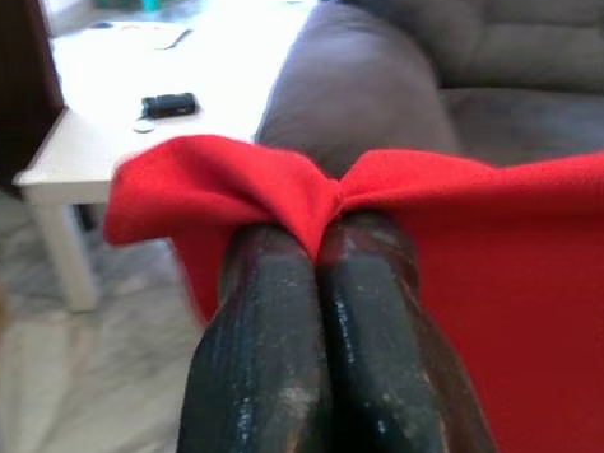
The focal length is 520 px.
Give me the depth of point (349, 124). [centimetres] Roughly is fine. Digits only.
60

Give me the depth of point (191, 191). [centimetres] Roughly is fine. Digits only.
9

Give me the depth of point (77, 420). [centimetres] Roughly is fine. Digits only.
90

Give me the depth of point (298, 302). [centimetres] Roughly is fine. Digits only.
6

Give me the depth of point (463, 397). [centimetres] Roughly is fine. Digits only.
6

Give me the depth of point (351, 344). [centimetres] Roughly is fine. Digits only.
6

